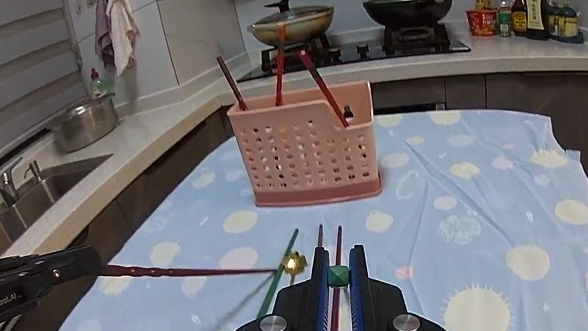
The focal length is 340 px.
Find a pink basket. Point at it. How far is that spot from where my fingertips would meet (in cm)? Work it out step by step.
Where the fingertips would meet: at (343, 268), depth ≈ 12.9 cm
Pink basket: at (300, 156), depth ≈ 43.7 cm
Forward = object depth − fingertip depth = 43.7 − 12.9 = 30.8 cm
Right of the fingertips ≈ -5.3 cm
Down from the fingertips ≈ -6.1 cm
Total distance = √(forward² + right² + down²) = √(30.8² + (-5.3)² + (-6.1)²) = 31.8 cm
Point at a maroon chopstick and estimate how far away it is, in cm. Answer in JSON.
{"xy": [309, 65], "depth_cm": 33.7}
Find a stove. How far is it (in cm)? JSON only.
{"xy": [409, 41], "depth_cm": 108.5}
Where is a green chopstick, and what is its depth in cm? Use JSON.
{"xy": [276, 277], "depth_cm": 35.4}
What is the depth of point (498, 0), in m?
1.18
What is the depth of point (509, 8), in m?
1.11
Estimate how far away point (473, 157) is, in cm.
50.1
